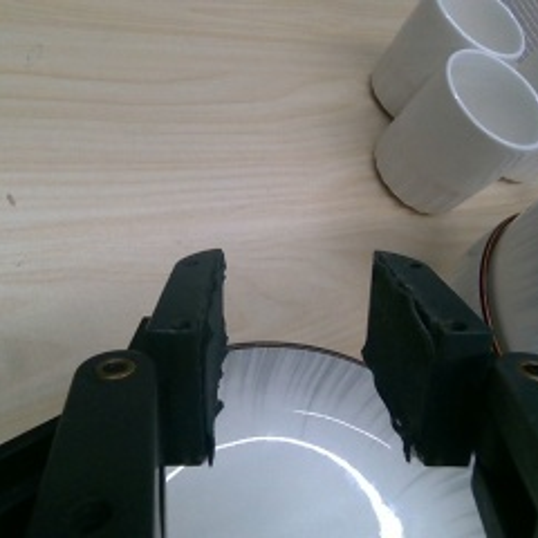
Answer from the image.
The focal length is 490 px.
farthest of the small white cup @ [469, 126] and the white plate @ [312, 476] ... small white cup
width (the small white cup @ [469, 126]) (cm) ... 5.8
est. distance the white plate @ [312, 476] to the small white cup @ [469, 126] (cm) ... 16.7
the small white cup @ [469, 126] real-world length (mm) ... 86
